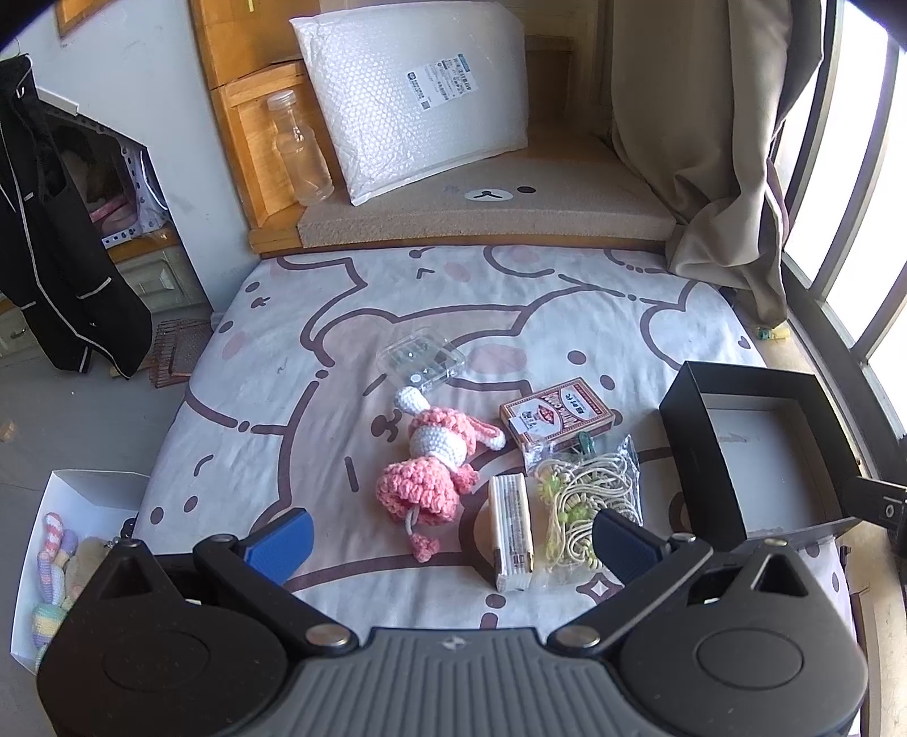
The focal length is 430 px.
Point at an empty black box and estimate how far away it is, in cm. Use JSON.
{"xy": [754, 448], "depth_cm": 36.2}
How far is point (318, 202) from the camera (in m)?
0.562
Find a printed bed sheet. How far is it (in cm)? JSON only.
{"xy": [340, 318], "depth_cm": 48.8}
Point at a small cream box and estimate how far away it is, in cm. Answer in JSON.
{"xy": [511, 530], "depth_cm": 27.4}
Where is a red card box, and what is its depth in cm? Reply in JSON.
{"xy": [559, 414], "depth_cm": 36.7}
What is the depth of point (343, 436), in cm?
38.5
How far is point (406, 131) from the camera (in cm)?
52.9
